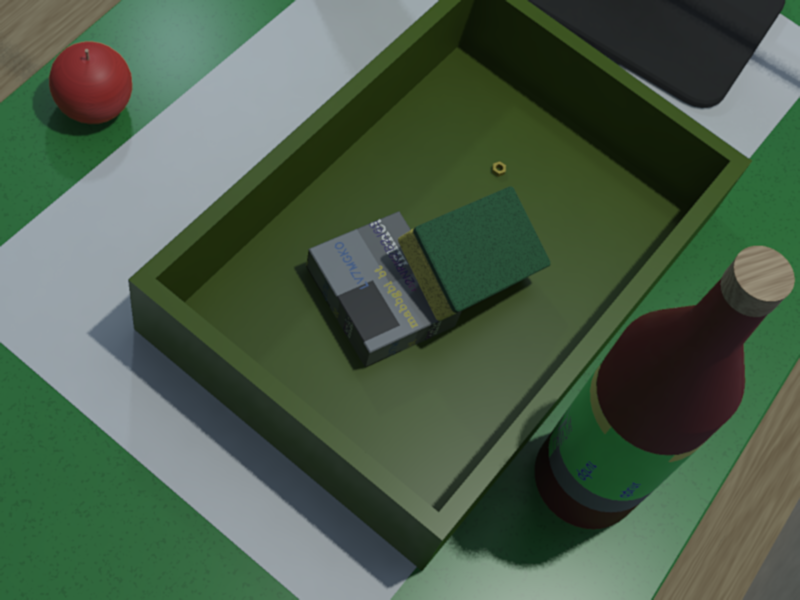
Input: What is the depth value of the sponge at (473, 252) (metres)? Digits only.
Output: 0.838
Input: Need depth of the box at (375, 290) from the camera. In metres, please. Digits only.
Output: 0.847
Input: closer to camera: point (594, 575) or the bottle at (658, 396)?
Output: bottle at (658, 396)
Input: Need depth of point (64, 39) from the camera. In metres, please. Digits only.
Output: 1.908
Input: what is distance of point (180, 305) to the camera
In metres, please. Digits only.
Output: 0.771
Input: How far is point (93, 46) from where the picture was taken (metres)? Digits only.
Output: 0.879
